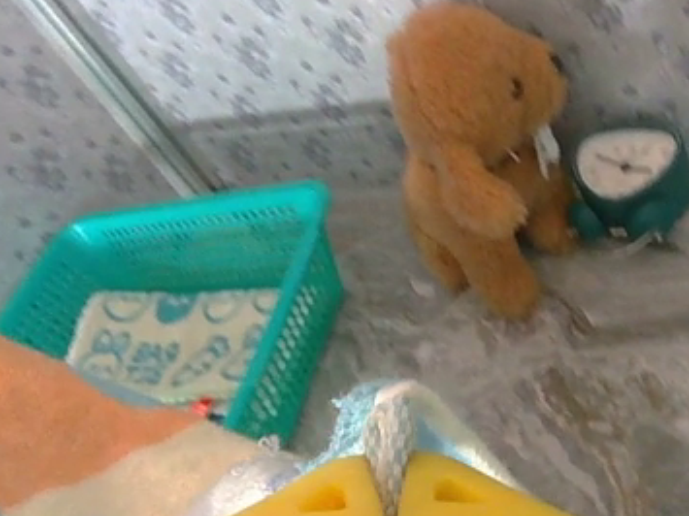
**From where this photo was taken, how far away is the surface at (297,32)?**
Around 68.1 centimeters

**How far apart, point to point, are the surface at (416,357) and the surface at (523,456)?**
Around 13.0 centimeters

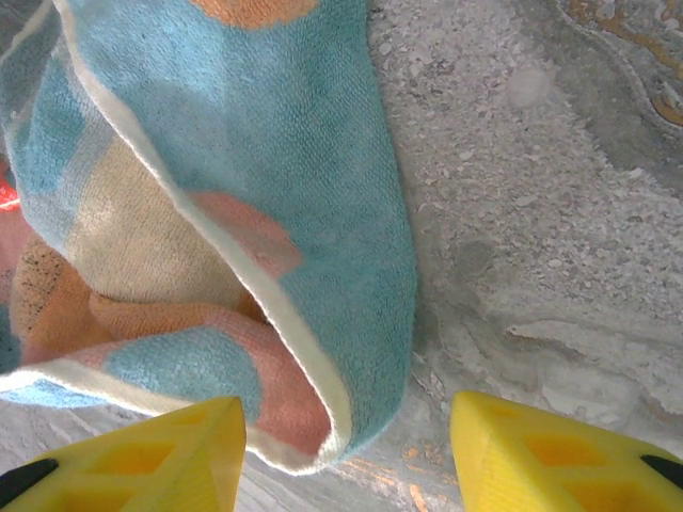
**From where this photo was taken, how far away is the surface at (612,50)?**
Around 11.9 centimeters

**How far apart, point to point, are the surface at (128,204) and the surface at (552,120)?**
Around 13.4 centimeters

